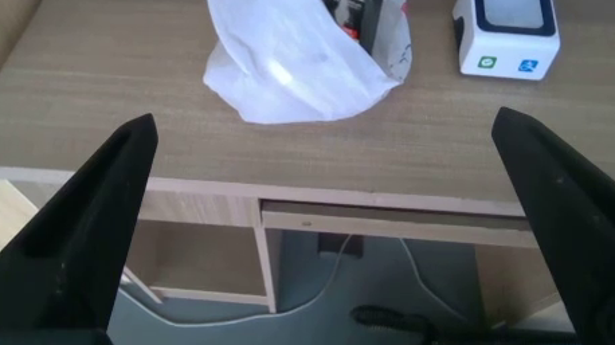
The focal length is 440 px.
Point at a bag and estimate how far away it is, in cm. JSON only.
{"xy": [292, 71], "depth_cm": 42.1}
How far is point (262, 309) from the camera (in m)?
1.016
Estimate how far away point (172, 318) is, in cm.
100.8
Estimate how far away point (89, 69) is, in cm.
50.6
